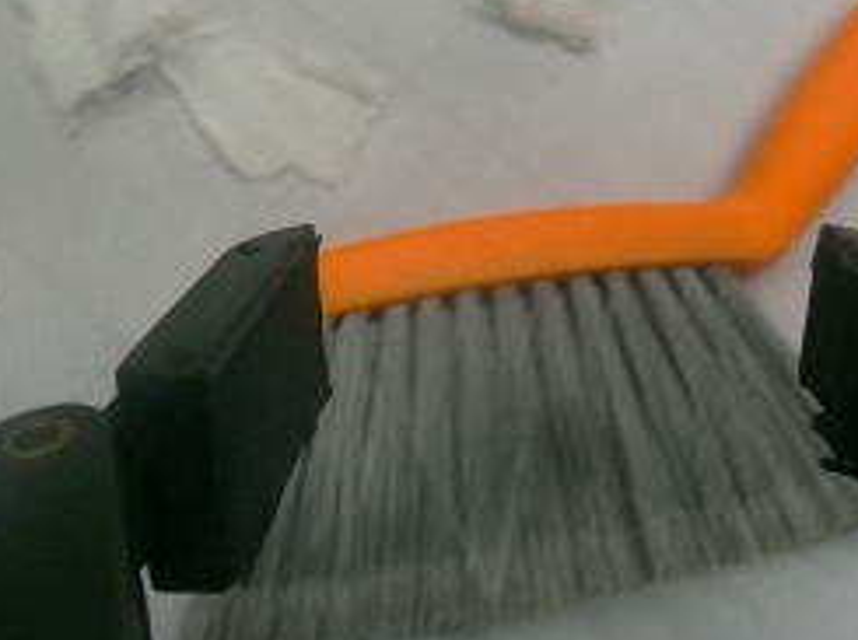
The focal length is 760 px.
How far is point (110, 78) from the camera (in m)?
0.181
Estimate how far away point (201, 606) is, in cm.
13.2
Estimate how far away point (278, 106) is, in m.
0.190
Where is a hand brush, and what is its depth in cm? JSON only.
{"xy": [562, 456], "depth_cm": 15.6}
